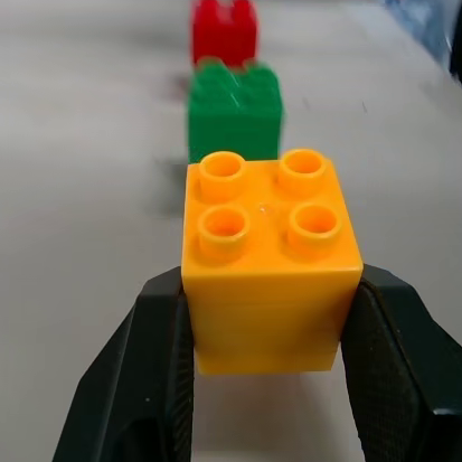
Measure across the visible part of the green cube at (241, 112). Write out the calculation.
Physical size ≈ 2.7 cm
Opposite edges: (188, 112), (282, 112)
Apparent size = 282 − 188 = 94 px
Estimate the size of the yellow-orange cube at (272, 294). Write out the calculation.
Physical size ≈ 4.6 cm
Opposite edges: (267, 161), (275, 371)
Apparent size = √((275 − 267)² + (371 − 161)²) = 210 px
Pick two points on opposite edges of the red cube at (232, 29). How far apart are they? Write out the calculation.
Physical size ≈ 2.8 cm
Opposite edges: (192, 28), (256, 30)
Apparent size = √((256 − 192)² + (30 − 28)²) = 64 px
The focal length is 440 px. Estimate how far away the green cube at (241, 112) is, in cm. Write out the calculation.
Depth = focal length × physical size ÷ apparent size = 440 × 2.7 ÷ 94 = 12.6 cm
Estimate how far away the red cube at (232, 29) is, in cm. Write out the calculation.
Depth = focal length × physical size ÷ apparent size = 440 × 2.8 ÷ 64 = 19.2 cm
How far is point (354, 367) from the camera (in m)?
0.09
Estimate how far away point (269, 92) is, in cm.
13.8
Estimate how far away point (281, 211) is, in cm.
8.8
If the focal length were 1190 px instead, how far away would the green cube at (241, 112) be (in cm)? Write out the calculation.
Depth = focal length × physical size ÷ apparent size = 1190 × 2.7 ÷ 94 = 34.2 cm
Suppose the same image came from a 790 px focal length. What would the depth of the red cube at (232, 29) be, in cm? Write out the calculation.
Depth = focal length × physical size ÷ apparent size = 790 × 2.8 ÷ 64 = 34.6 cm
